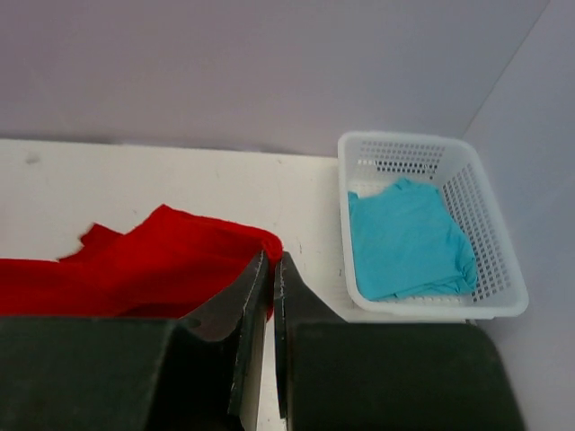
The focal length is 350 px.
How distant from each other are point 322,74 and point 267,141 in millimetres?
194

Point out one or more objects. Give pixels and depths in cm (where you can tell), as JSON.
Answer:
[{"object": "white lattice basket", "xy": [490, 233], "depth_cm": 58.3}, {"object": "turquoise t-shirt", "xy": [403, 238], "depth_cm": 63.9}, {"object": "red cloth", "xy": [135, 269]}]

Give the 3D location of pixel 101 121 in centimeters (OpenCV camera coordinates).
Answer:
(-37.8, -20.2, 70.9)

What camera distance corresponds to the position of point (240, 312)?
83 mm

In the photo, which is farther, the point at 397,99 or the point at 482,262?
the point at 397,99

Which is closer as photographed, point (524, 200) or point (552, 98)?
point (552, 98)

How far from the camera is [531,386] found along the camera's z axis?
505 millimetres

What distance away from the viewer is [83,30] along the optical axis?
0.55 m

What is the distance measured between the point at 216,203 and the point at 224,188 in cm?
4.0

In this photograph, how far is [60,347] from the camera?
1.24 inches

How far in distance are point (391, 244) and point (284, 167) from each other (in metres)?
0.27

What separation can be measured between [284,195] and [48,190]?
0.46 metres

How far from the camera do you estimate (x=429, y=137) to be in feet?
2.23

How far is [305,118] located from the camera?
69.5 cm

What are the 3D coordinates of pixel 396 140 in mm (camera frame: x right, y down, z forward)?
(210, -155, 679)

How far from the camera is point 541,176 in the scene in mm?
507

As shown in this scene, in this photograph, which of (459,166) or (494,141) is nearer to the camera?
(494,141)

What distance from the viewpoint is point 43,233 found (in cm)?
63.0
